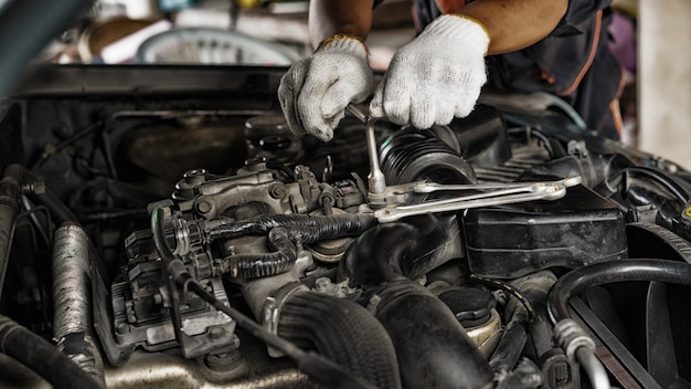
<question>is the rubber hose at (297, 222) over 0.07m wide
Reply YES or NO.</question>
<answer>NO.</answer>
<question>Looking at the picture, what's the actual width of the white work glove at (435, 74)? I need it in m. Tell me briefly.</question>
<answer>Approximately 0.10m.</answer>
